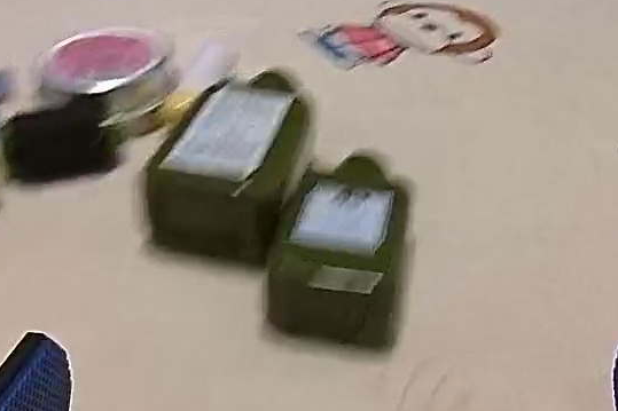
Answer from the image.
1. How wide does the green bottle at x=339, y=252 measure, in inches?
1.5
